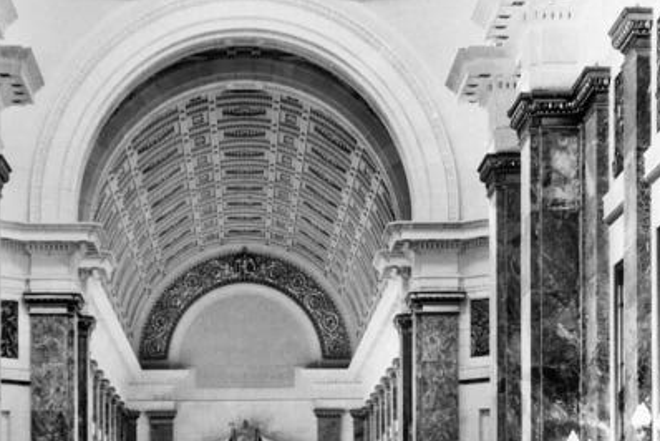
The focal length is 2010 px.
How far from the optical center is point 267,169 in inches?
2485

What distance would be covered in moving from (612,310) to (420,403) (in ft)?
59.3

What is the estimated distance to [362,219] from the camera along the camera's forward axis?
6187cm

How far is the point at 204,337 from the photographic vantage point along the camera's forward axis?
77.8 meters

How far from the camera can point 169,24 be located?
46.3 metres

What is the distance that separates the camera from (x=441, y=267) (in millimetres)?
46113

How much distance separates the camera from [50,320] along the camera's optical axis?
149 ft

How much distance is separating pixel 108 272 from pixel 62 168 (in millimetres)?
4973

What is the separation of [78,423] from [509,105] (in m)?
15.9

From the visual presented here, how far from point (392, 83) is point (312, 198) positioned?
63.9 ft

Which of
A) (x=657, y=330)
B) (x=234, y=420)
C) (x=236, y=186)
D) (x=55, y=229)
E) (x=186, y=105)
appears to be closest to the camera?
(x=657, y=330)

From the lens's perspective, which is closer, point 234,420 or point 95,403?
point 95,403

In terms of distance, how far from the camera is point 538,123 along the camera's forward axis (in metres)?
28.3

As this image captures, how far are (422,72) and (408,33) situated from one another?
1.01 meters

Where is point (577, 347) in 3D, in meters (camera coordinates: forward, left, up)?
(27.88, -3.42, -1.75)

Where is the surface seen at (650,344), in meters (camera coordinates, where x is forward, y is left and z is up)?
(24.20, -3.84, -1.48)

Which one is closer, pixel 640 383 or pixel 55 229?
pixel 640 383

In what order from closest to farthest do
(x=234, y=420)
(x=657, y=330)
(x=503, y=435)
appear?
(x=657, y=330) < (x=503, y=435) < (x=234, y=420)

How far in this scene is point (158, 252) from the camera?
71479 millimetres

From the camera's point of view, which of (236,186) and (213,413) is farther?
(213,413)

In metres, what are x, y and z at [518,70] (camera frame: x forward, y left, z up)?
(30.66, -2.85, 2.28)

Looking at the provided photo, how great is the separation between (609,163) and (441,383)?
59.9 ft

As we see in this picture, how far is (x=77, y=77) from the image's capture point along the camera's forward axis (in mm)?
45214
